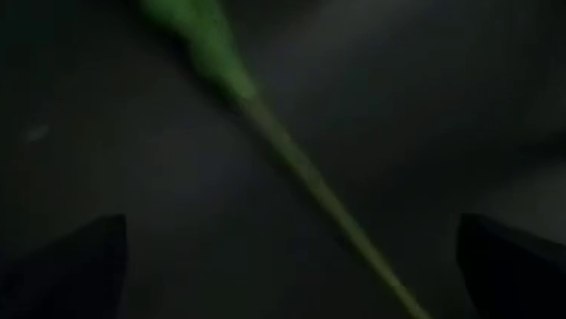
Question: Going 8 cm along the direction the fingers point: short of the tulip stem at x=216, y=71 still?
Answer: yes

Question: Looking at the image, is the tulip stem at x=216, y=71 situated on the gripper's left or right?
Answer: left

